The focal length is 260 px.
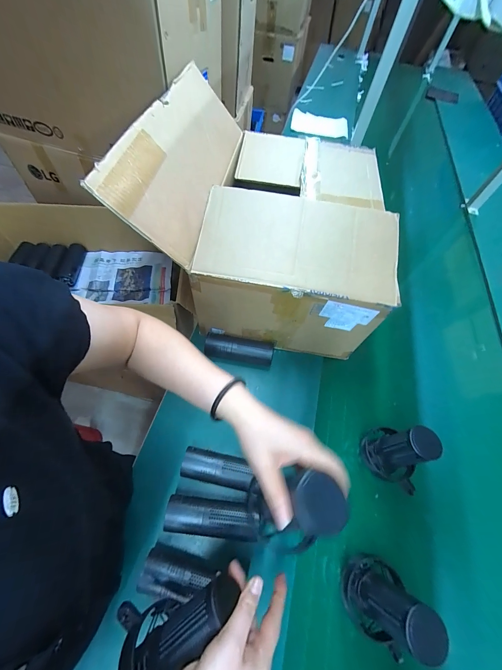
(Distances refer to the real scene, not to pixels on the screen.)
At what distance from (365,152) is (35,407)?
36.42 inches

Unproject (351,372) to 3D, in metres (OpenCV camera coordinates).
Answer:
(0.252, 0.091, 0.660)

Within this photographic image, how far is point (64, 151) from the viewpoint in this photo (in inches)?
31.42

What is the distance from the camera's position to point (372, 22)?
5.851 feet

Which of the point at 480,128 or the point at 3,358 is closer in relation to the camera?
the point at 3,358

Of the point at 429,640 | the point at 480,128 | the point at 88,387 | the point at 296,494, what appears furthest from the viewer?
the point at 480,128

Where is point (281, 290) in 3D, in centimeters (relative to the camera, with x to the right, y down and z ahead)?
(5.7, -8.4, 47.6)

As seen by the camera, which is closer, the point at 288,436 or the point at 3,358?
the point at 3,358

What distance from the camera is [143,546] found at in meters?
0.456

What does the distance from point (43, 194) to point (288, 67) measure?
189.0 centimetres

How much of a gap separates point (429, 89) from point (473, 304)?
4.817 ft

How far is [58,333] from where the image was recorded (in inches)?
8.32

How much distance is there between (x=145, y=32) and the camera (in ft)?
1.927

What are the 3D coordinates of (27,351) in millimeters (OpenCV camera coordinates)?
(-160, 11, 186)

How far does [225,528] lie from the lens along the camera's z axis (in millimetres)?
453

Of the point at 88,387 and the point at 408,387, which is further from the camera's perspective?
the point at 88,387

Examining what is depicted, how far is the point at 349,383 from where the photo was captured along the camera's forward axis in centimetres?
65.5

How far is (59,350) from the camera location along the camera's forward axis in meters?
0.218

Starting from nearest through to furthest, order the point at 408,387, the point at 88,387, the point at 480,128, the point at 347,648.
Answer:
the point at 347,648 → the point at 408,387 → the point at 88,387 → the point at 480,128

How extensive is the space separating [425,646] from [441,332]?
1.696 meters

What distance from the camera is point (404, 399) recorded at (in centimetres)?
60.8

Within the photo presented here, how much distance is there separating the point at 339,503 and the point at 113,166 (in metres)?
0.536

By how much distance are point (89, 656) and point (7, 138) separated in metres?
1.300
